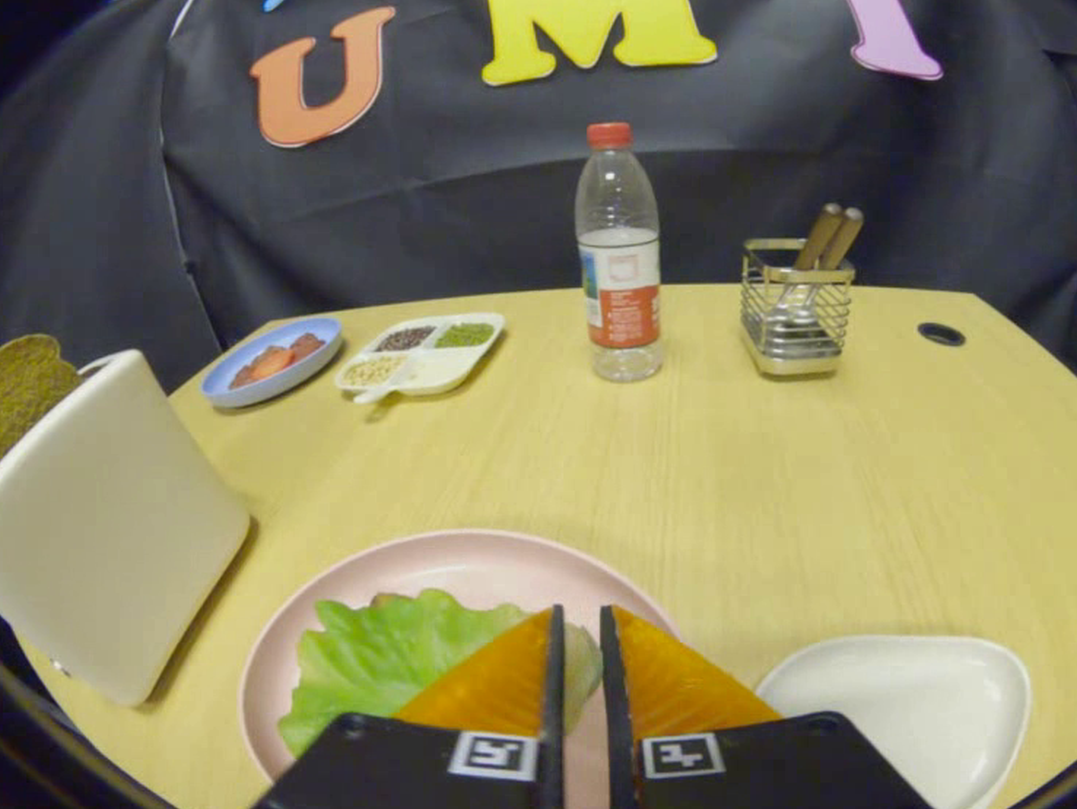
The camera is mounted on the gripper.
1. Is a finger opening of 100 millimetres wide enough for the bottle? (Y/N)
Y
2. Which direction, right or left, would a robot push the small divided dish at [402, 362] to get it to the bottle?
Right
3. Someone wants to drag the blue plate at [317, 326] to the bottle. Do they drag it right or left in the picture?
Right
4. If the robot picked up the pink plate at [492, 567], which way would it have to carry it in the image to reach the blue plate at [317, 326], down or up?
Up
